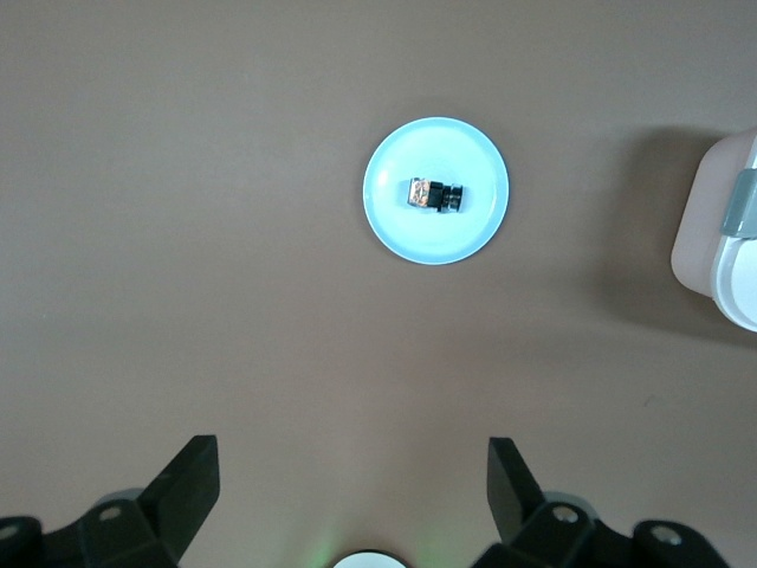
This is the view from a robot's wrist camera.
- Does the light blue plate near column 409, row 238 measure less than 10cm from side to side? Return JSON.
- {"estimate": false}
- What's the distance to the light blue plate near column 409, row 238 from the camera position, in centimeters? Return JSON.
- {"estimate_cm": 61.3}
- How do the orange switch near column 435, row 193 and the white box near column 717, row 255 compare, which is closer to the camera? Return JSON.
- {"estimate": "white box"}
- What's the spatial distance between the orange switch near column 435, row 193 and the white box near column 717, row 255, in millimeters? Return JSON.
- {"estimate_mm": 306}
